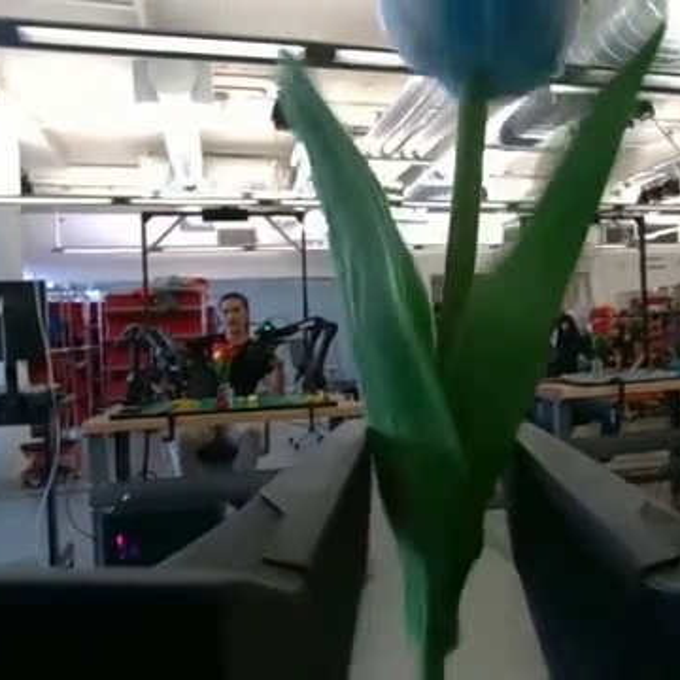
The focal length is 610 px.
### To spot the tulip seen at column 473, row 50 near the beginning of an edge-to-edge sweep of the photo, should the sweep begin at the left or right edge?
right

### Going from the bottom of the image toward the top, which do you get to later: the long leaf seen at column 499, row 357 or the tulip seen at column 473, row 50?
the tulip

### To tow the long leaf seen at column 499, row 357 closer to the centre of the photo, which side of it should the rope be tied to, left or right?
left

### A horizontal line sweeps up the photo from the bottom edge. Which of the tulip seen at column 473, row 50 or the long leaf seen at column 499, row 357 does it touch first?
the long leaf

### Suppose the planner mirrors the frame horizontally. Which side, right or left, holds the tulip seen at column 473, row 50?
left

